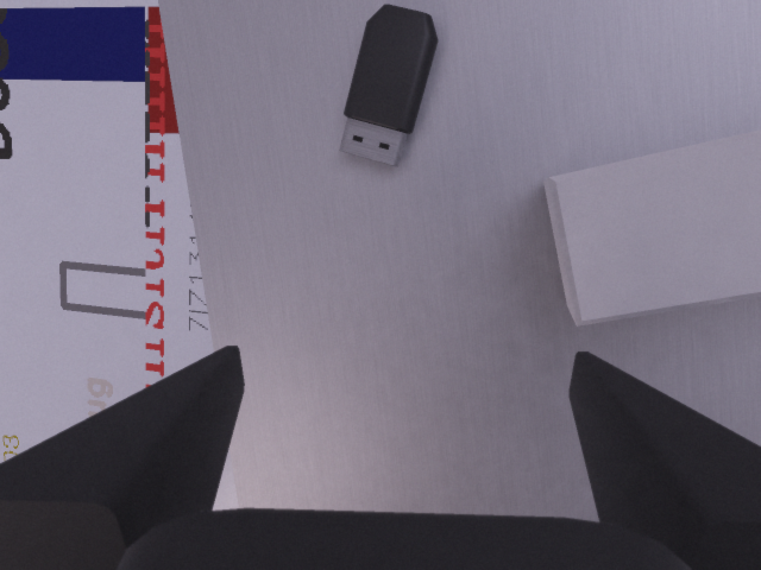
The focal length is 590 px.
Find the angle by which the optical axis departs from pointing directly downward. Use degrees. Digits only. 15
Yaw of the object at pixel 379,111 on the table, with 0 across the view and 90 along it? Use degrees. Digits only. 74
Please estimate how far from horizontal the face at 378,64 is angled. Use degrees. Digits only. 0
